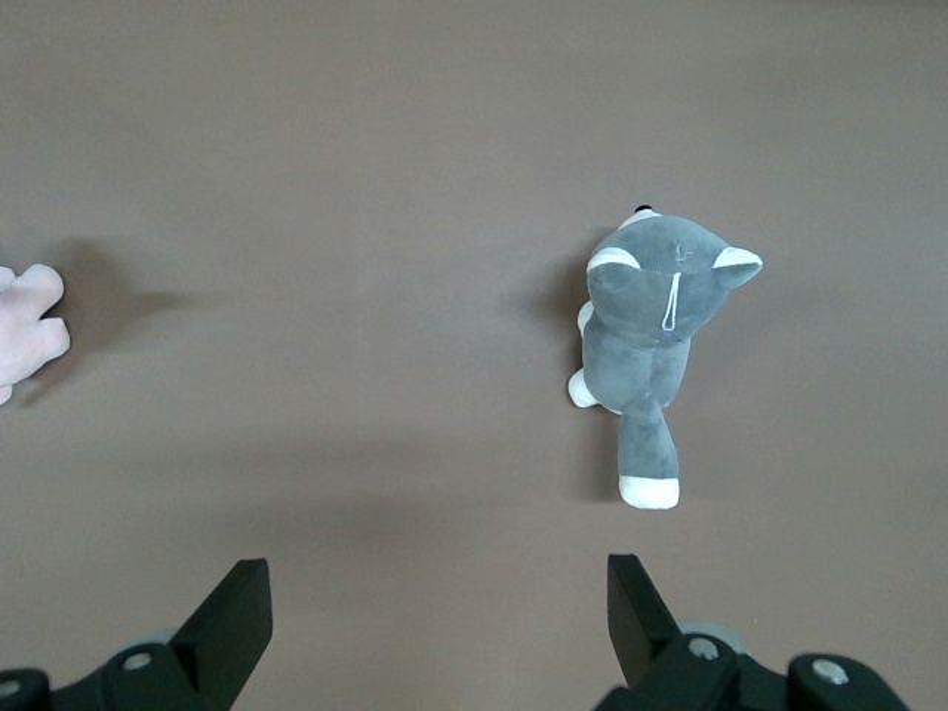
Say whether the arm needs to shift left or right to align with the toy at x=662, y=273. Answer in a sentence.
The lateral correction needed for the toy at x=662, y=273 is to the right.
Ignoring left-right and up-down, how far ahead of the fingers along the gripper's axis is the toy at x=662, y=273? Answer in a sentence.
The axial distance from the jaws to the toy at x=662, y=273 is 30.4 centimeters.
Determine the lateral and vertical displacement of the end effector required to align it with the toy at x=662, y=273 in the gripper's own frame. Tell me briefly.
You'd move 16.1 centimeters to the right and 9.3 centimeters up.
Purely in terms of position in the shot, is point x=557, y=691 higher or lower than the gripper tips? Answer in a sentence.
Point x=557, y=691 is lower in the shot.
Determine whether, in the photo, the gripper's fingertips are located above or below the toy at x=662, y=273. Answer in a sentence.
The gripper's fingertips appear below the toy at x=662, y=273 in the photo.
